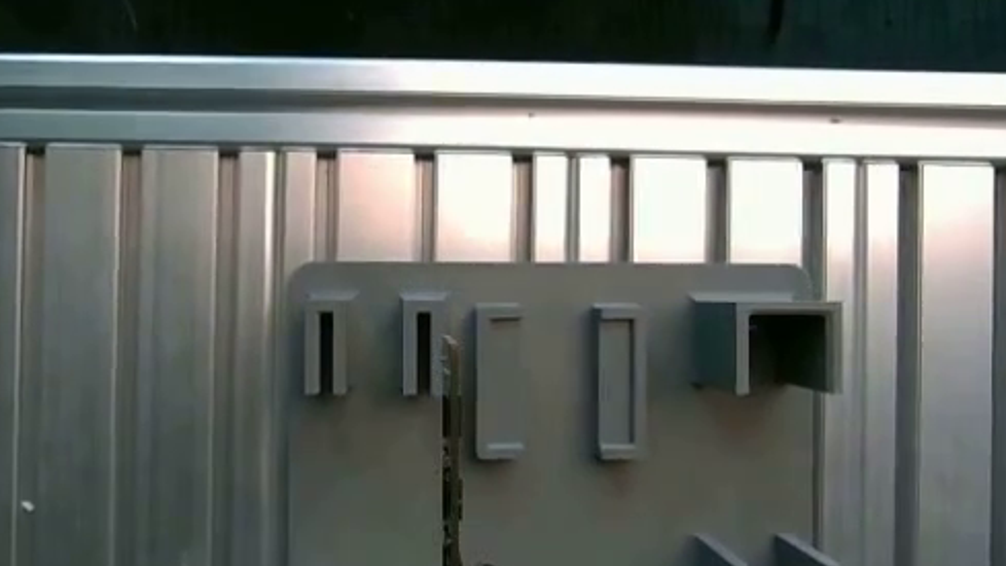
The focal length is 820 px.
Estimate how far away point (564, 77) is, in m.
0.331
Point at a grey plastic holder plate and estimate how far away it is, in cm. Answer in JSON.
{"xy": [607, 464], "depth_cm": 32.3}
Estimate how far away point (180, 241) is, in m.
0.330
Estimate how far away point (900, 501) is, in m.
0.329
